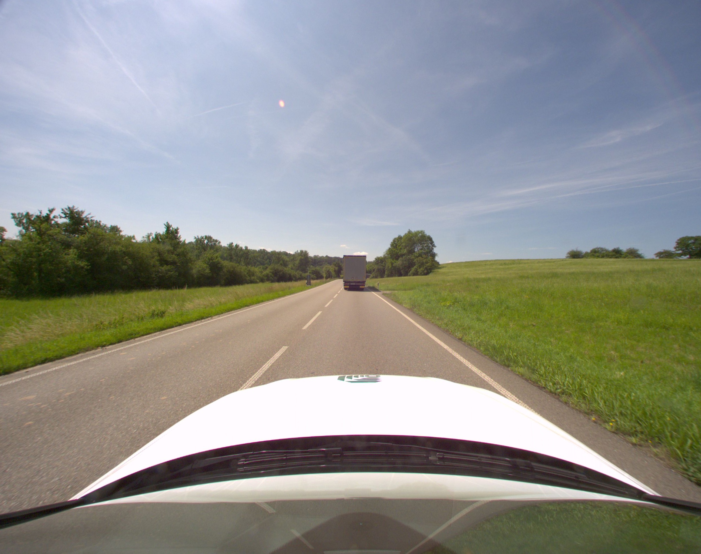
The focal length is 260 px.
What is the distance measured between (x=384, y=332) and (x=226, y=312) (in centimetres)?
769

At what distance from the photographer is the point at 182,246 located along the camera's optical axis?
46929mm

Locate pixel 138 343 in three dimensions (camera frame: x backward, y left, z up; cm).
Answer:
(-623, 515, -160)

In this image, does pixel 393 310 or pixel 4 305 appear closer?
pixel 393 310

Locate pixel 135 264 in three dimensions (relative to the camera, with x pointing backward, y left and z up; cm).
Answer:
(-3371, 2820, 132)

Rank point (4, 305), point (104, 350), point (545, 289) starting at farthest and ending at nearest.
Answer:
point (4, 305)
point (545, 289)
point (104, 350)

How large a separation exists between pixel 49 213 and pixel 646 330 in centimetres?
4500

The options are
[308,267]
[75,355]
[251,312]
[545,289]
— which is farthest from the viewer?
[308,267]

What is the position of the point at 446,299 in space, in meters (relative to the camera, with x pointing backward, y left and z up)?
(-15.65, -5.43, -1.39)

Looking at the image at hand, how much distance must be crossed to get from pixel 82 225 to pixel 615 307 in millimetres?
44455

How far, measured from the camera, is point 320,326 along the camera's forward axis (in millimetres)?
8287

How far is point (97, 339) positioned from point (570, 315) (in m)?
13.9

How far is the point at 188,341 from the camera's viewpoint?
6454 millimetres

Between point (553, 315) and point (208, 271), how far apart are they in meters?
59.5

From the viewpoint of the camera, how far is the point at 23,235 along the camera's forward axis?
82.9 ft

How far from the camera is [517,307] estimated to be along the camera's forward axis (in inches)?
424

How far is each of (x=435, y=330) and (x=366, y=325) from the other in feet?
6.88

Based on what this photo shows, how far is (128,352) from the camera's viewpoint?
17.7 feet

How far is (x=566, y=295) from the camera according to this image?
1393 centimetres

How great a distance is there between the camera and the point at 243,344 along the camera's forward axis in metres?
6.06

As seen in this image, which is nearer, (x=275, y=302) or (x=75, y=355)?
(x=75, y=355)

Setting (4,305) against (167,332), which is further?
(4,305)

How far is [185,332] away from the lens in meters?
7.46
